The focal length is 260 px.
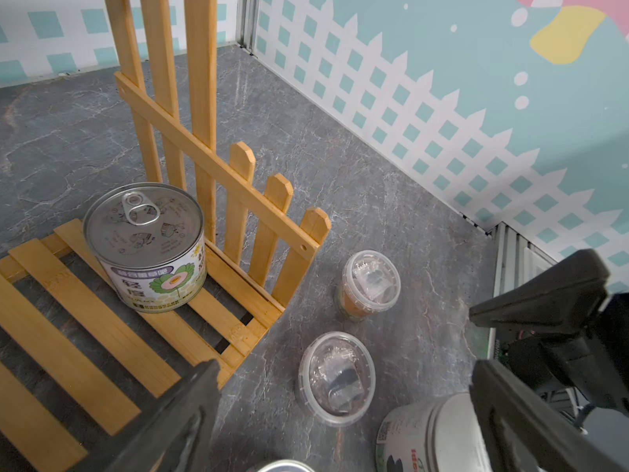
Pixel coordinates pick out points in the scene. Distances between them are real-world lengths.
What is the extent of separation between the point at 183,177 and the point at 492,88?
1.679 ft

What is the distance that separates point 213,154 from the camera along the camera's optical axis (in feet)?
0.689

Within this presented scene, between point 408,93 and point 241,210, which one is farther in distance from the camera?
point 408,93

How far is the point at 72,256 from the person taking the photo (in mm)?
275

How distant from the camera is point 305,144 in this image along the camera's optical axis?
489 millimetres

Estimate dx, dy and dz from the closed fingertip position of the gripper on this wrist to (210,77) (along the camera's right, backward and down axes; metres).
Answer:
(-0.075, -0.076, -0.142)

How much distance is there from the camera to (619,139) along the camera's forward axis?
1.218ft

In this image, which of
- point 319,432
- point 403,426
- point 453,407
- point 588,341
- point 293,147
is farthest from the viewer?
point 293,147

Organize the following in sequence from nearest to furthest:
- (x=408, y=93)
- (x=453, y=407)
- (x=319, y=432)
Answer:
(x=453, y=407) → (x=319, y=432) → (x=408, y=93)

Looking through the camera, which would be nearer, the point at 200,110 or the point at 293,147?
the point at 200,110

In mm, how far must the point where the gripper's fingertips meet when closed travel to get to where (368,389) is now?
166

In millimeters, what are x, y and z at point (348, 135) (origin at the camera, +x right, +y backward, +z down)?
(74, -548, -201)

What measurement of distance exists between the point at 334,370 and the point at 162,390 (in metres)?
0.140

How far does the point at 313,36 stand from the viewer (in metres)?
0.567

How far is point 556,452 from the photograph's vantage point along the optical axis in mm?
53

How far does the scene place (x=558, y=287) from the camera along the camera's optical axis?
15.4cm

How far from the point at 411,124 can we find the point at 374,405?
0.501 metres

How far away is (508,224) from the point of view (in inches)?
21.53

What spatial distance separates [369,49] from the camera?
1.695 feet

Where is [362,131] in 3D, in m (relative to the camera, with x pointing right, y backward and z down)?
(0.119, -0.623, -0.237)

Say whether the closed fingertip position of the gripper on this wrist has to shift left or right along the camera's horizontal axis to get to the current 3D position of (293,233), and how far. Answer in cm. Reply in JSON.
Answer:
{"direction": "left", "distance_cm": 2.5}

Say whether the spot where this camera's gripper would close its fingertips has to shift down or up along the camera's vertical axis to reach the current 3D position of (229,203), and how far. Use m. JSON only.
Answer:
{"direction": "up", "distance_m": 0.075}

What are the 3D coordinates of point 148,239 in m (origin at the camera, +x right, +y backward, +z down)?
(-0.122, -0.210, 0.002)

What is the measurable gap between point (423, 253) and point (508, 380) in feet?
1.236

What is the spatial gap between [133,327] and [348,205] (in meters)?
0.309

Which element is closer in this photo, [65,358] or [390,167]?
[65,358]

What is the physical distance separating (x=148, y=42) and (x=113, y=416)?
0.825 ft
